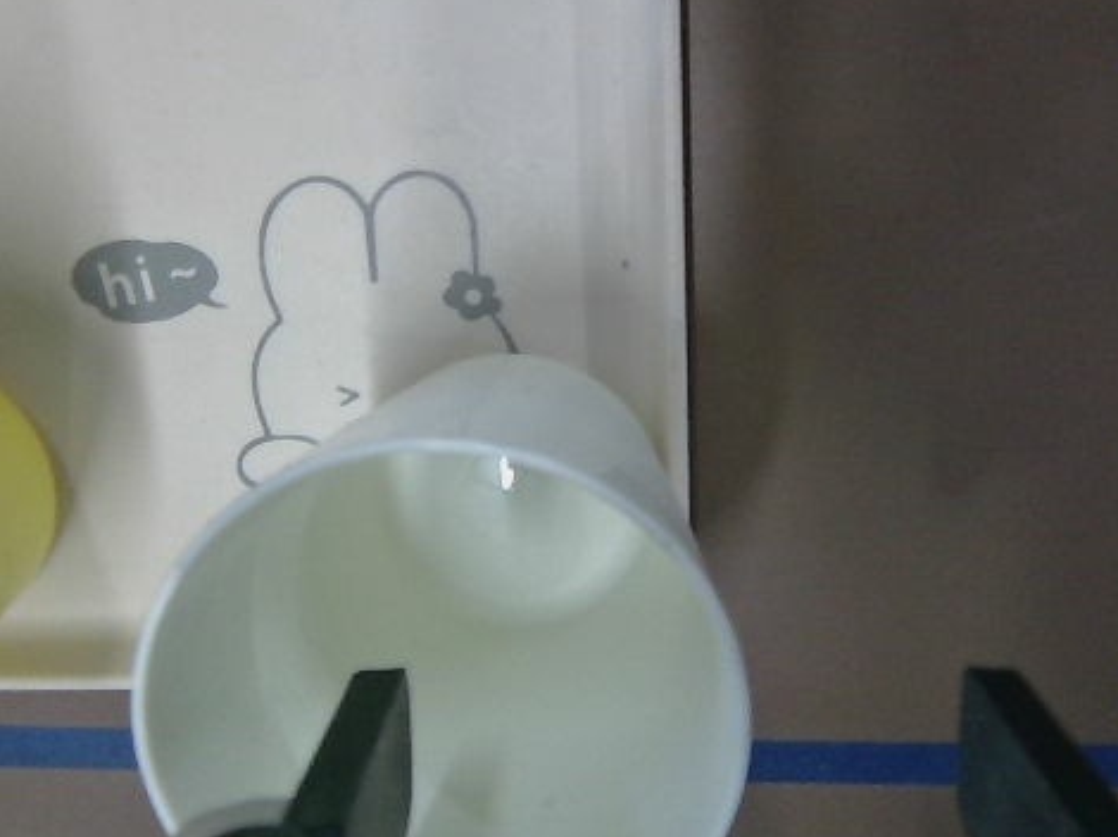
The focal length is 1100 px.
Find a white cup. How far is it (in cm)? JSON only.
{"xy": [488, 536], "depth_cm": 22.1}
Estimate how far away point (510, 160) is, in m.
0.204
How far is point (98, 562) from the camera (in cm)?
22.5
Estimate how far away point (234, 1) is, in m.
0.200
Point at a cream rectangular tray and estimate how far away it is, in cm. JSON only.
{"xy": [265, 53], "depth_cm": 20.2}
